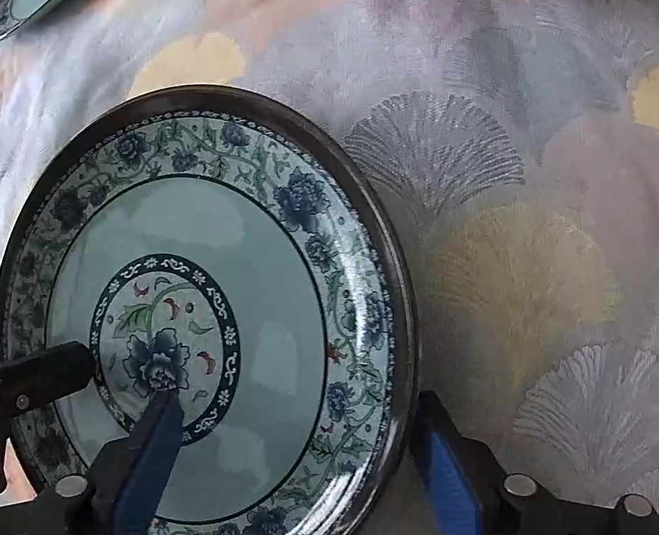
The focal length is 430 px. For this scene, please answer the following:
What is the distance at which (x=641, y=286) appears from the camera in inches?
3.80

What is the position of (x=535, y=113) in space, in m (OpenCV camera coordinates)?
(0.061, -0.045, 0.110)

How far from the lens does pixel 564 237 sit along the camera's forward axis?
0.350 ft

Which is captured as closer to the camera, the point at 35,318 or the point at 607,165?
the point at 607,165

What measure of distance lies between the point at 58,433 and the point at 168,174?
4.36 inches

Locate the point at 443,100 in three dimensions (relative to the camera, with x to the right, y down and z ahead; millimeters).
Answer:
(35, -50, 121)

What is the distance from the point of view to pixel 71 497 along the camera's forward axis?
0.060 metres

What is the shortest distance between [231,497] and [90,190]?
0.116 meters

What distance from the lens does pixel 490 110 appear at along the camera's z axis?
115 mm

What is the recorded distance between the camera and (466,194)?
117 millimetres

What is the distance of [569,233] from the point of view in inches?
4.18

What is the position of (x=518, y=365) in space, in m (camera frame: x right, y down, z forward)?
(0.051, 0.026, 0.106)

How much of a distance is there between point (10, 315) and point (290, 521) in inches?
5.48

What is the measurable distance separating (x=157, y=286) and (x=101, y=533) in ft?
0.275

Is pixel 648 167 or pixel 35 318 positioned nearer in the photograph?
pixel 648 167

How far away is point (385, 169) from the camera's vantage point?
125mm

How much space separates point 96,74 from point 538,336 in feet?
0.698

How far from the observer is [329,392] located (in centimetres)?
11.4

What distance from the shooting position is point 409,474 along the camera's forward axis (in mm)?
109
